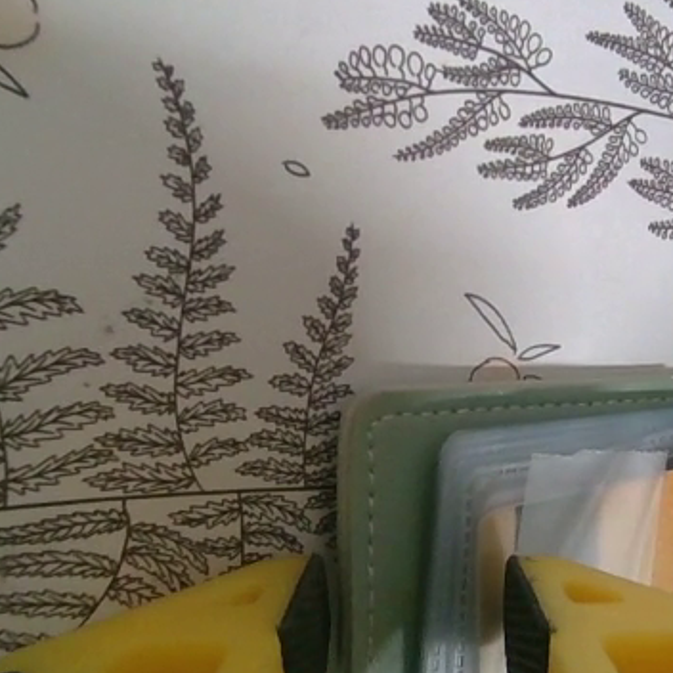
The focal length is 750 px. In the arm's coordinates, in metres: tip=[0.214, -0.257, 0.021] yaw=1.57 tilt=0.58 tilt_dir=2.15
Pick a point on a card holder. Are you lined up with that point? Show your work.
Card holder: pixel (381, 488)
Where the gripper would land: (401, 575)
Offset right in the image: about -0.003 m
Offset up in the image: about 0.012 m
Image right, in the arm's axes = (cos(yaw), sin(yaw)) = (cos(1.57), sin(1.57)) = (0.001, 1.000)
Image up, in the arm's axes = (-sin(yaw), cos(yaw)) = (-1.000, 0.001)
Move = offset right * image right + offset up * image up = -0.003 * (0.001, 1.000) + 0.012 * (-1.000, 0.001) = (-0.012, -0.003) m
Target = tip + move = (0.214, -0.257) + (-0.012, -0.003) = (0.202, -0.260) m
Distance to move = sqrt((-0.012)^2 + (-0.003)^2) = 0.012 m
Lined up (within 0.02 m)? 0.012 < 0.02, so yes
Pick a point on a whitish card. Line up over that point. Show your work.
Whitish card: pixel (597, 507)
Where the gripper would land: (401, 575)
Offset right in the image: about 0.030 m
Offset up in the image: about 0.004 m
Image right, in the arm's axes = (cos(yaw), sin(yaw)) = (cos(1.57), sin(1.57)) = (0.001, 1.000)
Image up, in the arm's axes = (-sin(yaw), cos(yaw)) = (-1.000, 0.001)
Move = offset right * image right + offset up * image up = 0.030 * (0.001, 1.000) + 0.004 * (-1.000, 0.001) = (-0.004, 0.030) m
Target = tip + move = (0.214, -0.257) + (-0.004, 0.030) = (0.210, -0.227) m
Distance to move = sqrt((-0.004)^2 + 0.030^2) = 0.030 m
Lined up before moving (within 0.02 m)? 0.030 >= 0.02, so no
